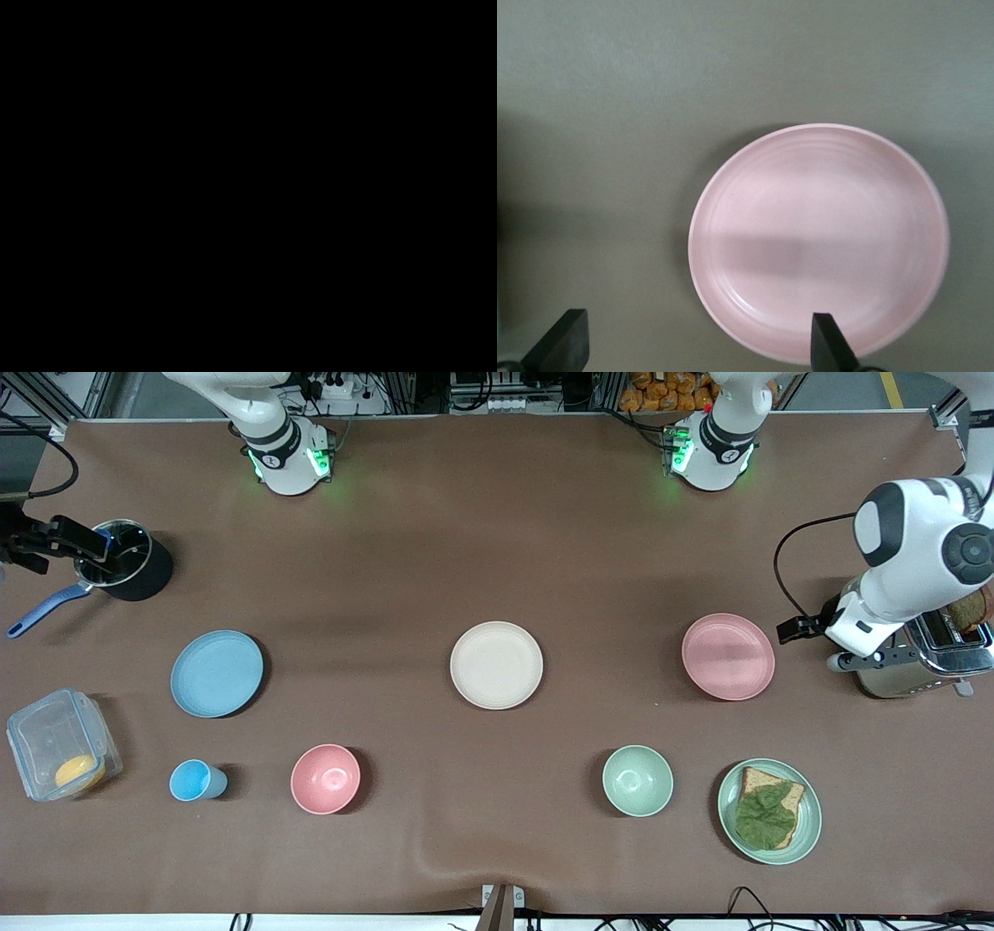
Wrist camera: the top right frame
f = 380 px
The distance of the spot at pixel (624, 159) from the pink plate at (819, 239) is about 6.9 in.
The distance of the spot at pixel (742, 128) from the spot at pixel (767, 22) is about 3.2 in.
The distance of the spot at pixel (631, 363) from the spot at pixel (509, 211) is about 7.0 in.
